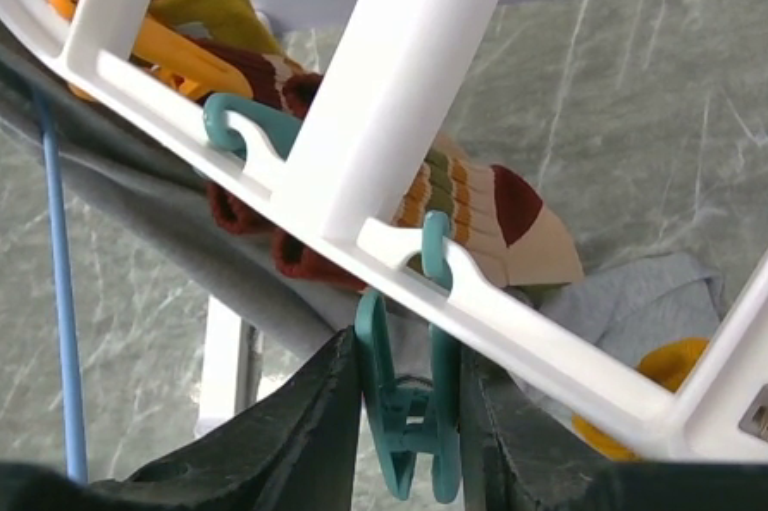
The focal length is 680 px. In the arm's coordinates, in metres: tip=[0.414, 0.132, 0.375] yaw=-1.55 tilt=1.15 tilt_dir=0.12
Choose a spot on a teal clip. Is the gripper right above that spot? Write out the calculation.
Teal clip: pixel (414, 418)
Spot straight below the gripper: (409, 348)
Offset right in the picture ≈ 0.002 m
Offset up in the picture ≈ -0.015 m
Picture right, in the arm's axes = (cos(yaw), sin(yaw)) = (cos(-1.55), sin(-1.55)) = (0.021, -1.000)
Picture up, in the arm's axes = (-sin(yaw), cos(yaw)) = (1.000, 0.021)
Move = offset right * picture right + offset up * picture up = 0.002 * (0.021, -1.000) + (-0.015) * (1.000, 0.021) = (-0.015, -0.002) m
Target = tip + move = (0.414, 0.132) + (-0.015, -0.002) = (0.399, 0.130) m
Distance to move = sqrt((-0.015)^2 + (-0.002)^2) = 0.015 m
Lined up (within 0.02 m)? 0.015 < 0.02, so yes
